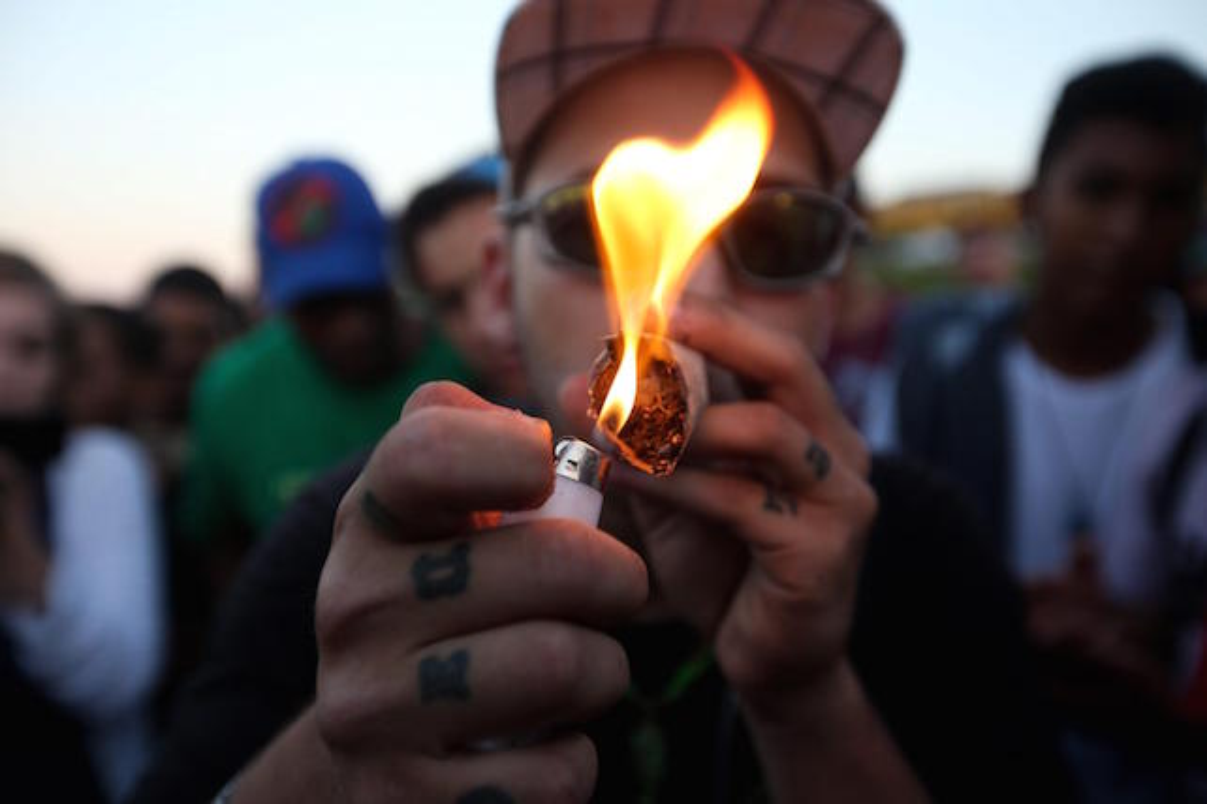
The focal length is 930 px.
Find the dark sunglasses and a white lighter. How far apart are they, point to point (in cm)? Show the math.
Dark sunglasses: pixel (747, 235), depth ≈ 37.2 cm
White lighter: pixel (570, 485), depth ≈ 22.1 cm
Gap in the image plane ≈ 10.8 cm
Depth gap = 37.2 − 22.1 = 15.1 cm
Total distance = √(gap in the image plane² + depth gap²) = √(10.8² + 15.1²) = 18.6 cm
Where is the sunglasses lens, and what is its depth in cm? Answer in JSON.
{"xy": [786, 235], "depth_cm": 37.7}
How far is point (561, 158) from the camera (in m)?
0.378
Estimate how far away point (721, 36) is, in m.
0.374
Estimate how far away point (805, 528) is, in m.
0.306
